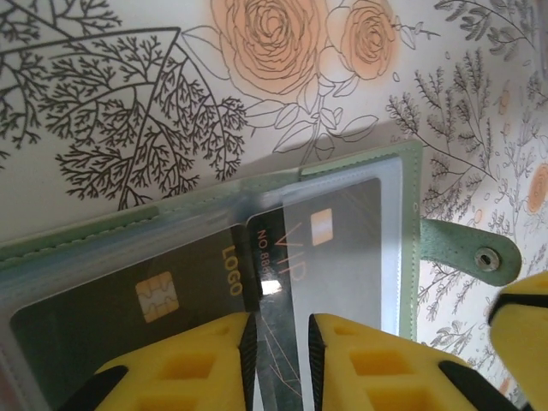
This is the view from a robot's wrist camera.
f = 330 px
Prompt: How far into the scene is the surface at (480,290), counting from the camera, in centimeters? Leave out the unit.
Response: 23.0

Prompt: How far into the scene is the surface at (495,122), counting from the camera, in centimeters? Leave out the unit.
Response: 18.8

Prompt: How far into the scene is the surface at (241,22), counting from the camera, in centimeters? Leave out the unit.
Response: 9.0

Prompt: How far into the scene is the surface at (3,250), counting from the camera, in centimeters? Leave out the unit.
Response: 7.0

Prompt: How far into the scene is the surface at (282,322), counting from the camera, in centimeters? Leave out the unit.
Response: 10.7

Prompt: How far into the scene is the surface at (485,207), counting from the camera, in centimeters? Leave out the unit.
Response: 20.6

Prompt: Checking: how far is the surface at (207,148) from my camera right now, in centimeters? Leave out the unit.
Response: 9.2

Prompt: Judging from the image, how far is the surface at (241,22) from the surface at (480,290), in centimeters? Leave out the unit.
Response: 23.4

